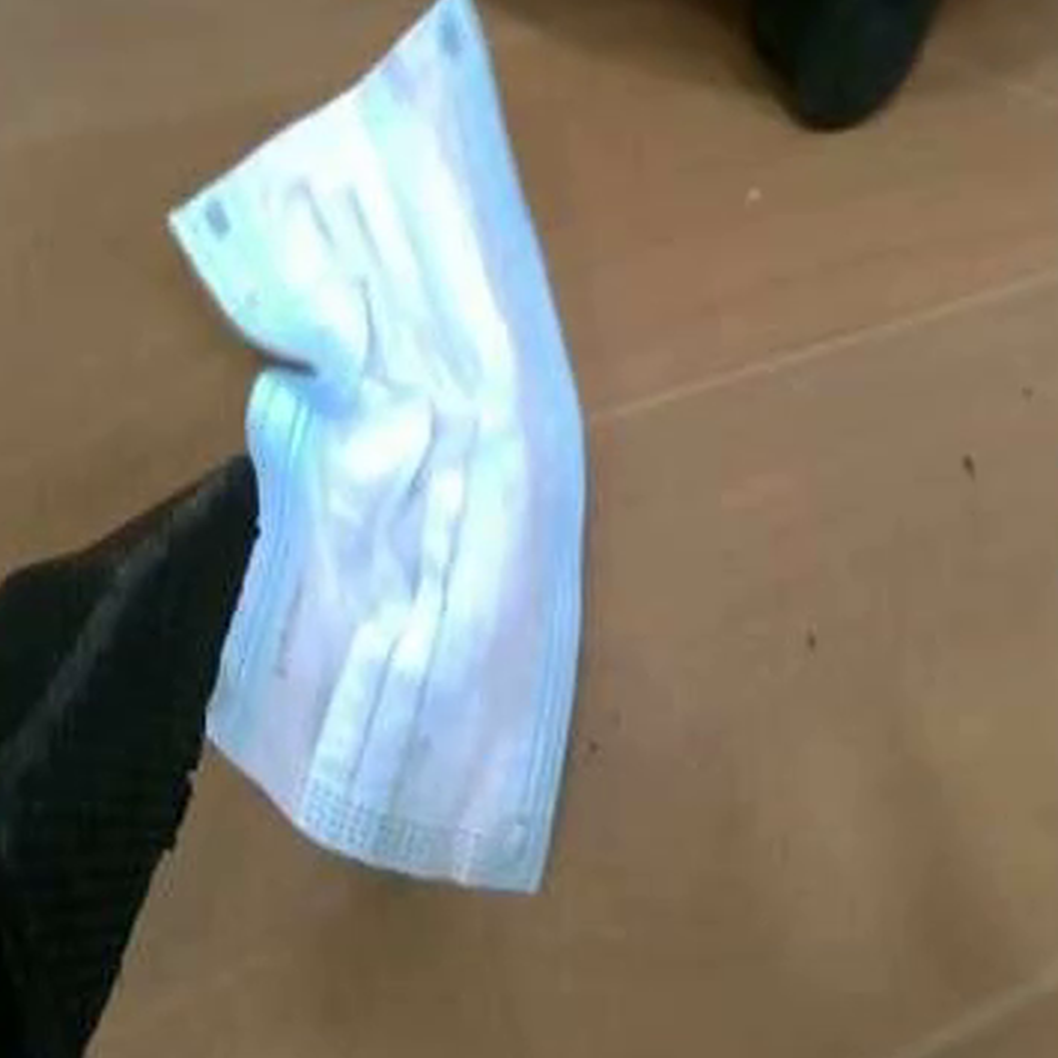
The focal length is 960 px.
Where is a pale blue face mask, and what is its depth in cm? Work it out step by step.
Location: (403, 639)
Endpoints: (253, 453), (582, 430)
Span in pixels = sqrt((582 - 253)**2 + (453 - 430)**2) = 330 px
True span ~ 8.4 cm
Depth = focal length * true span / span in pixels = 960 * 8.4 / 330 = 24.4 cm
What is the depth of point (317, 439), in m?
0.245
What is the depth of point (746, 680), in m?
0.237
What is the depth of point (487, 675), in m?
0.223
